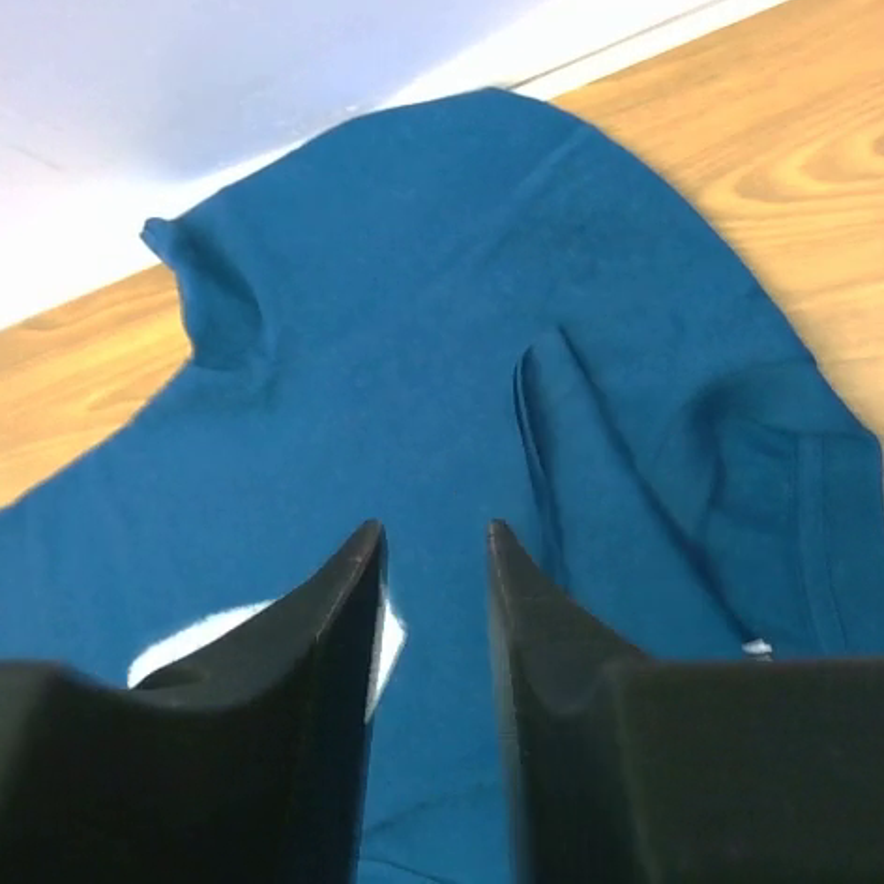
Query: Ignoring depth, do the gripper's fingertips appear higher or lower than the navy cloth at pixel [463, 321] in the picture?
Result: Lower.
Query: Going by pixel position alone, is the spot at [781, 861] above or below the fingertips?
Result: Below.
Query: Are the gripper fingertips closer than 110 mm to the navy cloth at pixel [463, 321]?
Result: No.
